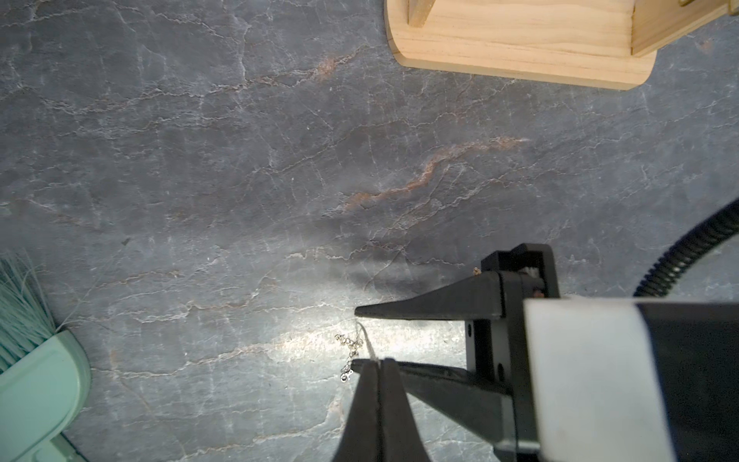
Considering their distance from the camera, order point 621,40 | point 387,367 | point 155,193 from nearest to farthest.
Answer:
point 387,367 < point 155,193 < point 621,40

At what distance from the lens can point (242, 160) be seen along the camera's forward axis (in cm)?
20.2

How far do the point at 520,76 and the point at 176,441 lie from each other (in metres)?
0.402

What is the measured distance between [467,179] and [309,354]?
195 mm

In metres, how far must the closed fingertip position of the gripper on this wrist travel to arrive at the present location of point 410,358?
0.147

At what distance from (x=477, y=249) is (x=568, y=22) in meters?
0.203

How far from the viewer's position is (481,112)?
230 mm

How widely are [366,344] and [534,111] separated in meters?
0.248

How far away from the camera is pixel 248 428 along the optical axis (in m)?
0.210

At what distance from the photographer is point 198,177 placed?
197mm

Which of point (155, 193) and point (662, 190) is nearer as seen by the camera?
point (155, 193)

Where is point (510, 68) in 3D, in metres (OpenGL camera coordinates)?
(0.117, 0.127, -0.221)

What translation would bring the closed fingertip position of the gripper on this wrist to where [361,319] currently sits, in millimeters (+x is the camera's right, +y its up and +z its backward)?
(-9, -22, -125)

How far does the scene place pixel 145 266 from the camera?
7.65 inches

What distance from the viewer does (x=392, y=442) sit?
2.40 inches

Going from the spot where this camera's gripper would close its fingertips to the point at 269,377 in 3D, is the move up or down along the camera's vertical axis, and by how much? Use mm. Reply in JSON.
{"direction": "down", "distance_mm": 63}

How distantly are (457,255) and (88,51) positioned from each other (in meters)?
0.315

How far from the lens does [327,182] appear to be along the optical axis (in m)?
0.212

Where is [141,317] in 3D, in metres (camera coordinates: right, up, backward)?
(-0.174, -0.063, -0.195)

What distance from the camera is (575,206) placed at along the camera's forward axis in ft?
0.813

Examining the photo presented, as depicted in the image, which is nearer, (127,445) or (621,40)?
(127,445)

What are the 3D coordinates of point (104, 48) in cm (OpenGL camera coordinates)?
(-19.2, 12.0, -18.5)

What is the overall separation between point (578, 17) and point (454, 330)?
28.2 centimetres

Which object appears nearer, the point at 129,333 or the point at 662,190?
the point at 129,333

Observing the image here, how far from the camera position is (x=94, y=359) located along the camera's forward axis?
0.192 meters

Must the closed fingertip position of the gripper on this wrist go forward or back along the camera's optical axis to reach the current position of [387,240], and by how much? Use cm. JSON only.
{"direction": "forward", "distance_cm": 12.6}

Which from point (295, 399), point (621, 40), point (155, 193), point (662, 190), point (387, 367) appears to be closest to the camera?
point (387, 367)
